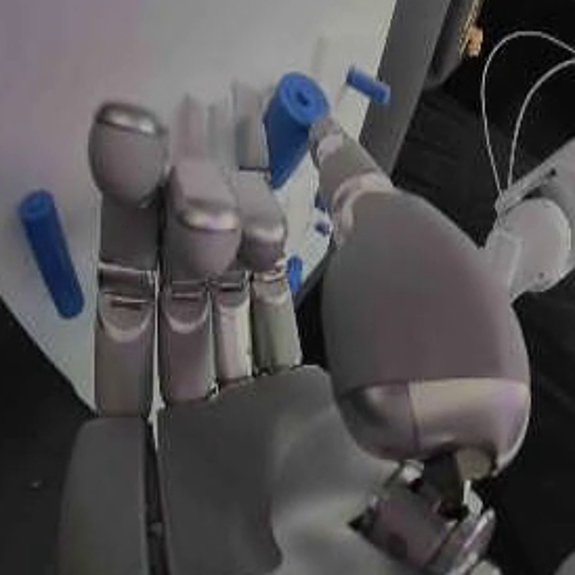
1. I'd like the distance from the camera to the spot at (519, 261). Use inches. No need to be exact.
In camera coordinates, the spot at (519, 261) has a depth of 9 inches.
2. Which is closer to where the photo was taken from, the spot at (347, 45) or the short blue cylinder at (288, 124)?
When the spot at (347, 45) and the short blue cylinder at (288, 124) are compared by distance to the camera, the closer is the short blue cylinder at (288, 124).
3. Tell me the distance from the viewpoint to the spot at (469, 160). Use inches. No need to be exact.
The range from the camera to the spot at (469, 160) is 69 inches.
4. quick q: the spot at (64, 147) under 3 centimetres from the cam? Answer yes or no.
no
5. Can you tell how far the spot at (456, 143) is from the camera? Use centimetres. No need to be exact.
Relative to the camera, the spot at (456, 143) sits at a depth of 184 centimetres.
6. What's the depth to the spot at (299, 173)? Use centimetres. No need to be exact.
The depth of the spot at (299, 173) is 24 centimetres.
